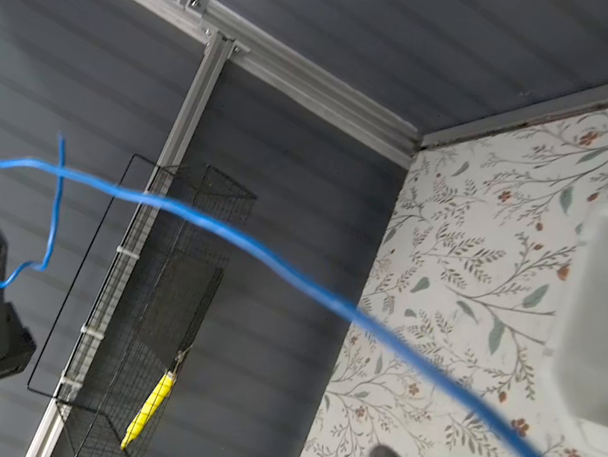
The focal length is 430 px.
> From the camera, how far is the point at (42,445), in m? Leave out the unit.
0.544
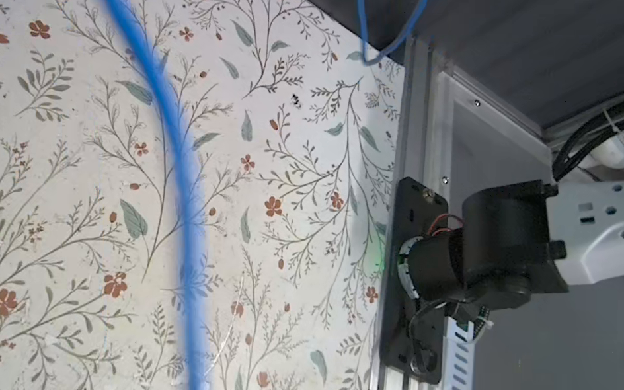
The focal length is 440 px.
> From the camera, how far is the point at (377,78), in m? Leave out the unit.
0.571
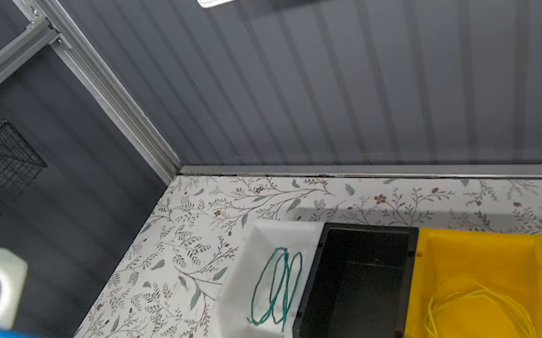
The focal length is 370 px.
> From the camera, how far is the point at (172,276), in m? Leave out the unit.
0.664
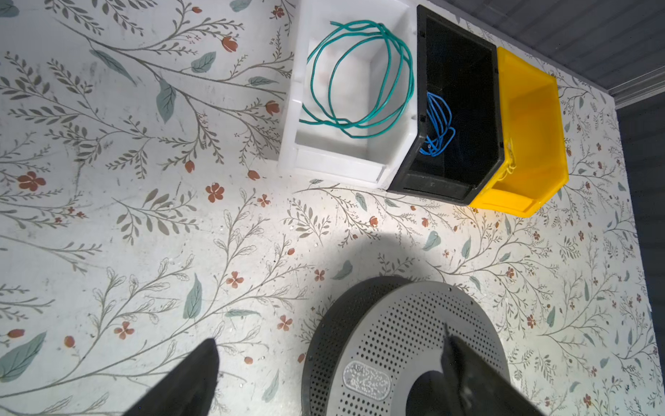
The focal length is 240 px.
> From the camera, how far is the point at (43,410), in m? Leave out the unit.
0.169
